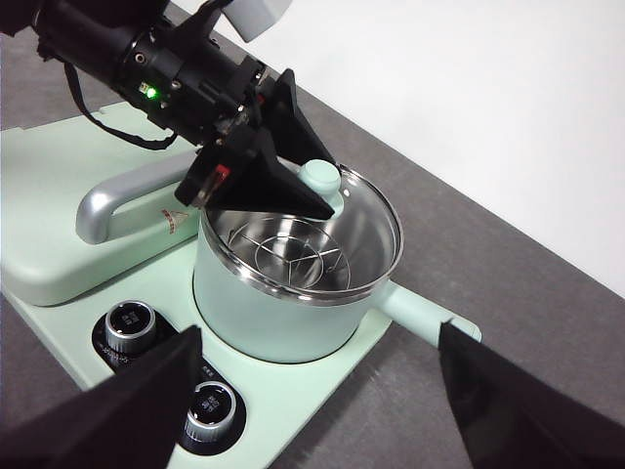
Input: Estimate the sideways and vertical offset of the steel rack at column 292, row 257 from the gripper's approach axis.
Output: To line the gripper up with the steel rack at column 292, row 257 in its own frame, it should move 1.0 inches left and 3.7 inches down.
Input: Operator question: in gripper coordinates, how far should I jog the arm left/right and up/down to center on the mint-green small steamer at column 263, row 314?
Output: Aligning the claw with the mint-green small steamer at column 263, row 314 in the end effector's frame takes 1.6 inches left and 3.5 inches down.
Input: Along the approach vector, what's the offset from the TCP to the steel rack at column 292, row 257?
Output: Measured along the approach axis, the fingertips are short of the steel rack at column 292, row 257 by 10.2 inches.
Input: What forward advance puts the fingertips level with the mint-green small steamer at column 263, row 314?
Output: The along-axis distance from the fingertips to the mint-green small steamer at column 263, row 314 works out to 6.2 inches.
